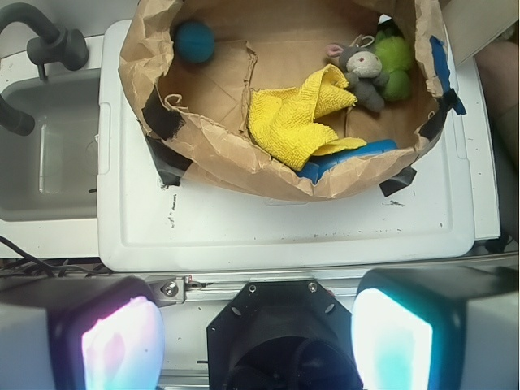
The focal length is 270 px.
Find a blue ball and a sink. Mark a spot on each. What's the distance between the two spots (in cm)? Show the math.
Blue ball: at (193, 41), depth ≈ 26.1 cm
Sink: at (48, 154), depth ≈ 38.3 cm
Gap across the image ≈ 26.1 cm
Depth gap = 38.3 - 26.1 = 12.2 cm
Total distance = sqrt(gap across the image^2 + depth gap^2) = sqrt(26.1^2 + 12.2^2) = 28.8 cm
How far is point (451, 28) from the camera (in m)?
0.276
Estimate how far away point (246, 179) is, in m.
0.175
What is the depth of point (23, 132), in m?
0.249
